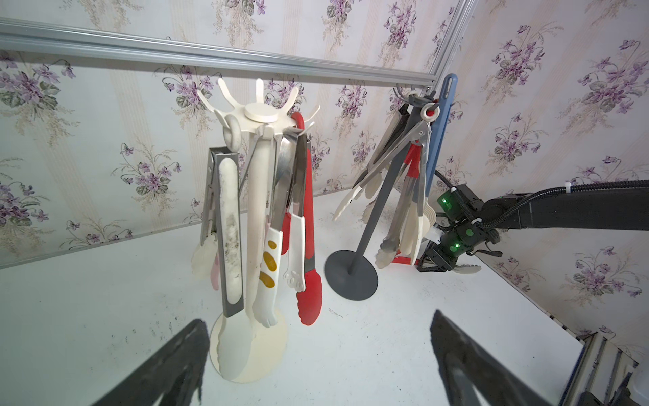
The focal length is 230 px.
**Which vertical direction in the image is the cream-white rack at (259, 114) from the dark grey rack at (372, 225)? Answer up or down.**
Up

**what side of the gripper is the dark grey rack at (372, 225) on, horizontally speaking, in this image?**
Right

**Quick check: is the cream-white rack at (259, 114) left or right of the hand in the frame?**
Left

**Does the cream-white rack at (259, 114) have to move farther from or closer to the camera to get to the dark grey rack at (372, 225)?**
Farther

